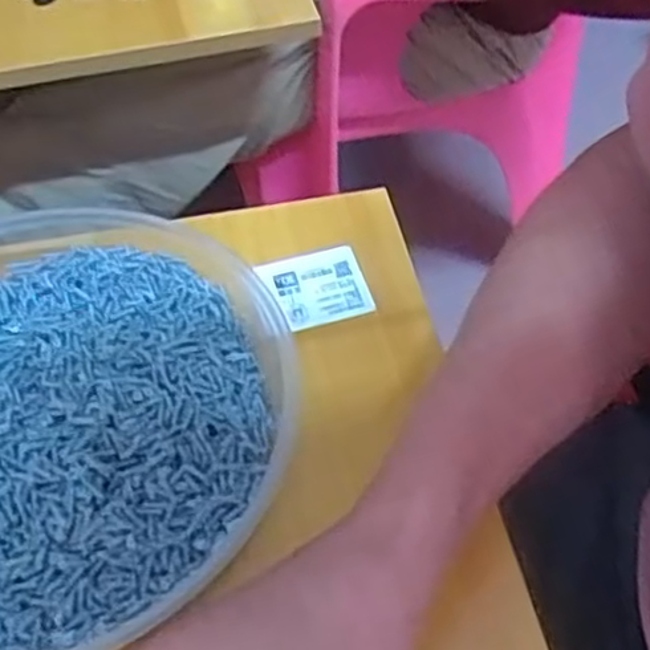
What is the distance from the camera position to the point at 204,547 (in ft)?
1.222

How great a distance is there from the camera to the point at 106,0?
0.648m

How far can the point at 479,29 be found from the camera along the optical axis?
2.600 feet

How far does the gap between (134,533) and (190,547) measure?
2.3 cm

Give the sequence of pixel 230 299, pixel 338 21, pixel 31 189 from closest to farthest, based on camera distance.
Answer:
pixel 230 299, pixel 338 21, pixel 31 189

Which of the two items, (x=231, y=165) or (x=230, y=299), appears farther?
(x=231, y=165)

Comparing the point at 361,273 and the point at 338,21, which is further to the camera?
the point at 338,21

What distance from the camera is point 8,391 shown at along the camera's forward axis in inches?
16.15

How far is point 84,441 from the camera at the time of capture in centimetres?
38.8

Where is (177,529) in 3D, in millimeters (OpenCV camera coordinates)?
(-60, 83, 375)

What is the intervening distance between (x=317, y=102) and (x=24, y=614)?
21.27 inches

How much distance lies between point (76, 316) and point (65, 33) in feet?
0.948

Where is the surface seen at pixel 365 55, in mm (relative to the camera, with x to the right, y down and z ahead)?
(35, -235, 746)

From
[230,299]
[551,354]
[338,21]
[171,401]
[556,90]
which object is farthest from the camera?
[556,90]

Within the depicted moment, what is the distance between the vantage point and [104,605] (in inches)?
14.02

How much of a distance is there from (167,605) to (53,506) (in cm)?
6.9

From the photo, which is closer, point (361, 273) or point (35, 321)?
point (35, 321)

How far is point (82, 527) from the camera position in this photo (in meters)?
0.368

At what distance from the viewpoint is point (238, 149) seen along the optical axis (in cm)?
79.5

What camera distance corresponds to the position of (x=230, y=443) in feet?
1.306

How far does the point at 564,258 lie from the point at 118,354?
0.681ft

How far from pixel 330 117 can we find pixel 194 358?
0.447m

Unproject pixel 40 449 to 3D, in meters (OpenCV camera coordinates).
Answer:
(-0.119, 0.051, 0.386)
